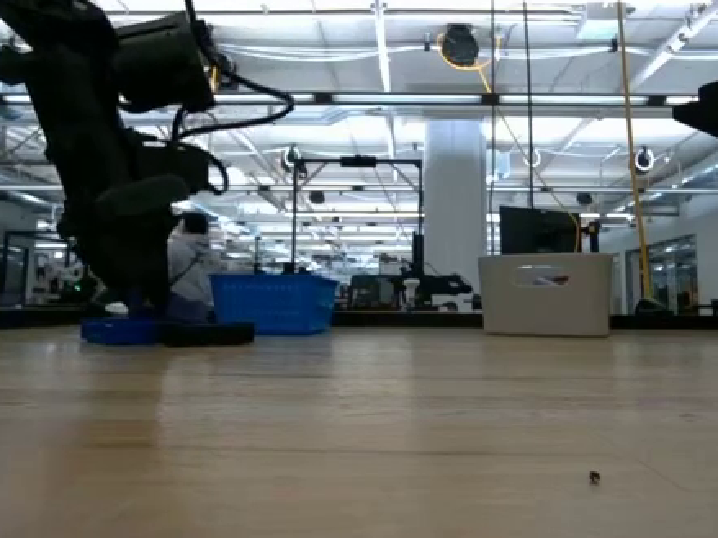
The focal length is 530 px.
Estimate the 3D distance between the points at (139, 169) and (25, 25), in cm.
12.8
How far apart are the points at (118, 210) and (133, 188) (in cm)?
1.7
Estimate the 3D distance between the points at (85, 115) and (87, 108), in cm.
0.5
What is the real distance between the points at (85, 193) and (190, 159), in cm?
8.5
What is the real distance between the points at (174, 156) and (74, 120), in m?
0.074
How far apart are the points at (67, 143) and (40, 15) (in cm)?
9.8
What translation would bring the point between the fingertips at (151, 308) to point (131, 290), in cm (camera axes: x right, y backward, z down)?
-2.8, -2.2, -1.3
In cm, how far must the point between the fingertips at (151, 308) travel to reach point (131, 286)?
4.0
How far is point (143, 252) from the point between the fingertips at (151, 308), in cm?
6.7
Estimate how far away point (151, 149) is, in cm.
43.4
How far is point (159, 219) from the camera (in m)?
0.388
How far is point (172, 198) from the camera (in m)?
0.372
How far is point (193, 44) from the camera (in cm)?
41.3
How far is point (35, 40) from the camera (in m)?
0.411
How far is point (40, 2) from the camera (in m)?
0.386
